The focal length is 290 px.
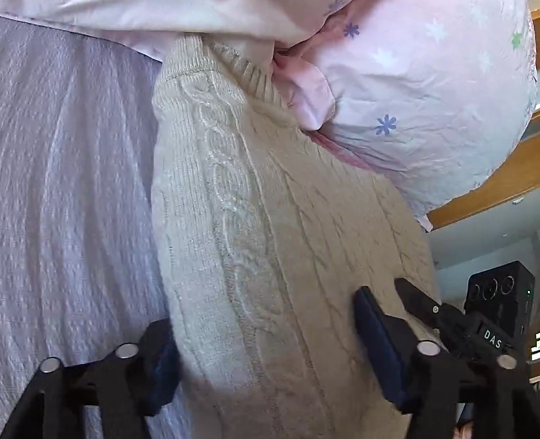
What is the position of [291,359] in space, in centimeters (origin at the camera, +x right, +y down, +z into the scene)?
(0.7, 4.5, 8.4)

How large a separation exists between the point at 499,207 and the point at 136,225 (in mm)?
1899

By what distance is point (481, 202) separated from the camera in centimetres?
132.7

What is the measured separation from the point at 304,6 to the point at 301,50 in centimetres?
6.1

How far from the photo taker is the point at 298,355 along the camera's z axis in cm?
8.6

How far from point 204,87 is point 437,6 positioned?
216 mm

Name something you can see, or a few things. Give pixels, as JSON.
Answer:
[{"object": "cream cable-knit sweater", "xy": [261, 243]}, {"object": "lilac bed sheet", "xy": [24, 197]}]

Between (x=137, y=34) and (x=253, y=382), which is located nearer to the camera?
(x=253, y=382)

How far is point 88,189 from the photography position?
99 mm

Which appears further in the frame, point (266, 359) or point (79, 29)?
point (79, 29)

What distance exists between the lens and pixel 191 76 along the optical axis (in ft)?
0.41

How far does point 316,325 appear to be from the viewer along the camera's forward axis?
0.10 meters

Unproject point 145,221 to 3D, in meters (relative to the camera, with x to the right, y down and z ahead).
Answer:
(-0.054, 0.001, 0.116)

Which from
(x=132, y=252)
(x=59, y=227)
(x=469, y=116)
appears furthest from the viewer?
(x=469, y=116)

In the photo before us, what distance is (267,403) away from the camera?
0.250ft

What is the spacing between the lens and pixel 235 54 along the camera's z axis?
0.15 meters

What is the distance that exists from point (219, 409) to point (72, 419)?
1.89 inches

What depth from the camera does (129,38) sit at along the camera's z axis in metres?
0.13
